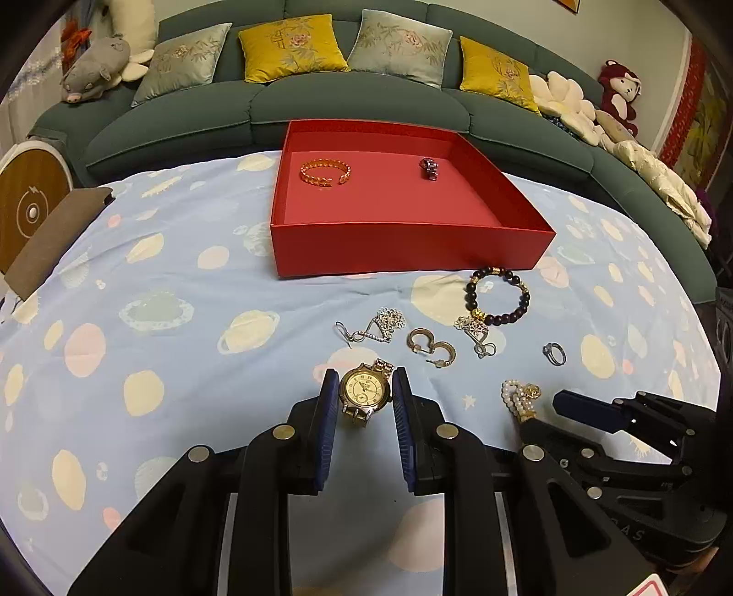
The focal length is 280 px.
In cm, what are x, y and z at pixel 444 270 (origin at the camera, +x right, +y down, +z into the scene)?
(6.4, -3.2, 23.3)

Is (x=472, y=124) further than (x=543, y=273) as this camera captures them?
Yes

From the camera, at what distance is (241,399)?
15.2 centimetres

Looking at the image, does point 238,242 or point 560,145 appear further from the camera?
point 560,145

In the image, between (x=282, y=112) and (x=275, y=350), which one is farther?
(x=282, y=112)

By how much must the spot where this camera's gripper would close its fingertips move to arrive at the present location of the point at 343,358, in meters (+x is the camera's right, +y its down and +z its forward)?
(-0.015, -0.003, 0.047)

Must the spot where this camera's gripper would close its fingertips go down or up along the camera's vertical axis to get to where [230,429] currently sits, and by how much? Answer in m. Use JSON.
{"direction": "down", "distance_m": 0.035}

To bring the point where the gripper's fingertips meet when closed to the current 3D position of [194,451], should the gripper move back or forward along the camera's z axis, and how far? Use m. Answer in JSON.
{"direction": "back", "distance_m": 0.071}

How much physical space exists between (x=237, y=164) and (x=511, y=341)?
1.210ft

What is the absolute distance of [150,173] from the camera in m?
0.302

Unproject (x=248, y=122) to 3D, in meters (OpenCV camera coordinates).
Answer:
(-0.363, -0.561, 0.670)

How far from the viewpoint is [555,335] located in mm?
209

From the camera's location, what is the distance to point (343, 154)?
0.347 meters

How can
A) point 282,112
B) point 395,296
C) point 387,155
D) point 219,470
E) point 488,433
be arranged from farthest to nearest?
point 282,112, point 387,155, point 395,296, point 488,433, point 219,470

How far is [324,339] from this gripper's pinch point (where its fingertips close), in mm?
62

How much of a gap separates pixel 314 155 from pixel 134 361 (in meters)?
0.322

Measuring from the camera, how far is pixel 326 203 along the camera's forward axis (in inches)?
10.69

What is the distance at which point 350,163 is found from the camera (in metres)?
0.332

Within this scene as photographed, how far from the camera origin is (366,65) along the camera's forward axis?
2.852 feet

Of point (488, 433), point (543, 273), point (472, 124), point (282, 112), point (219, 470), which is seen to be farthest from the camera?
point (472, 124)

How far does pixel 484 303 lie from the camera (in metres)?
0.218

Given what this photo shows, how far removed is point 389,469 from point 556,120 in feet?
5.149

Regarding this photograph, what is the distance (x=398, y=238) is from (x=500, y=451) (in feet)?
0.509

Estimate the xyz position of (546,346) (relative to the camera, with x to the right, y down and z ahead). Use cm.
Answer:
(14.8, 3.2, 20.0)

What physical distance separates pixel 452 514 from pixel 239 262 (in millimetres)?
224

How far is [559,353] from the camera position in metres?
0.198

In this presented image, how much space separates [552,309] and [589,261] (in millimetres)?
150
